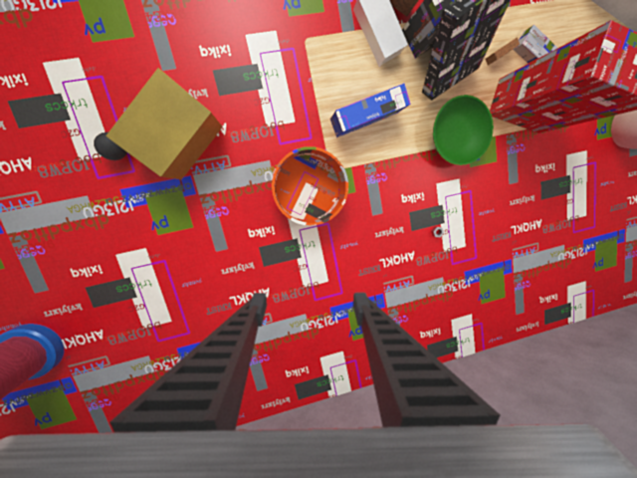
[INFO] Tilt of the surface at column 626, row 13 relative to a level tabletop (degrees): 90
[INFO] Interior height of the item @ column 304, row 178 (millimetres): 48
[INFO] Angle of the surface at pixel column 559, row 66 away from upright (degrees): 0
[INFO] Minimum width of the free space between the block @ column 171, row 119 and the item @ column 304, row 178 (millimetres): 107
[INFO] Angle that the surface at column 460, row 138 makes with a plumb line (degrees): 90
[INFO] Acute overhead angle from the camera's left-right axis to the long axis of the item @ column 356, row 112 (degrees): 22
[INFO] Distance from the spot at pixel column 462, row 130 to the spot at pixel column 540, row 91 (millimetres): 115
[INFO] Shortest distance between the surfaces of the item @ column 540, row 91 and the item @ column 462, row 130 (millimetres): 20
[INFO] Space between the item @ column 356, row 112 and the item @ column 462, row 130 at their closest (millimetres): 57
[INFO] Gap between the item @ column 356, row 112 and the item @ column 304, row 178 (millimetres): 39
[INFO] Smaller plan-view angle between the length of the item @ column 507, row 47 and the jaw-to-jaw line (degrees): 34
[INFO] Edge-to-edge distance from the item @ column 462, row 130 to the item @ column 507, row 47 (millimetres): 76
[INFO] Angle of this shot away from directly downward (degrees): 13
